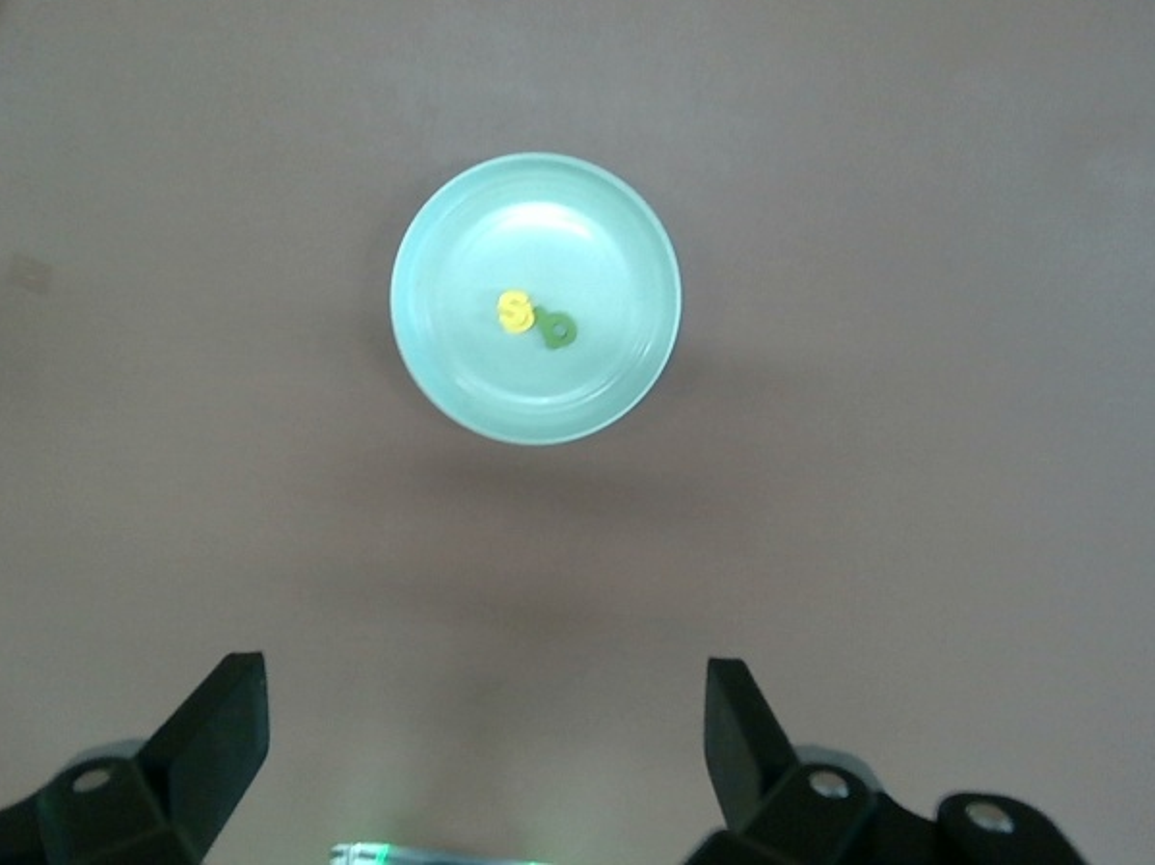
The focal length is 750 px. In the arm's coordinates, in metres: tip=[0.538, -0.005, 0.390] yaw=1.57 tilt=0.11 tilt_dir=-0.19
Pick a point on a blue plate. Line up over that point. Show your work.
Blue plate: pixel (535, 239)
Going straight down, the gripper lands at: (534, 366)
Offset right in the image ≈ 0.002 m
Offset up in the image ≈ 0.090 m
Image right, in the arm's axes = (cos(yaw), sin(yaw)) = (cos(1.57), sin(1.57)) = (0.001, 1.000)
Image up, in the arm's axes = (-sin(yaw), cos(yaw)) = (-1.000, 0.001)
Move = offset right · image right + offset up · image up = 0.002 · (0.001, 1.000) + 0.090 · (-1.000, 0.001) = (-0.090, 0.002) m
New position = tip + move = (0.538, -0.005) + (-0.090, 0.002) = (0.448, -0.003) m
Length of the move = √((-0.090)² + 0.002²) = 0.090 m
Already lined up (within 0.02 m)? 0.090 ≥ 0.02, so no
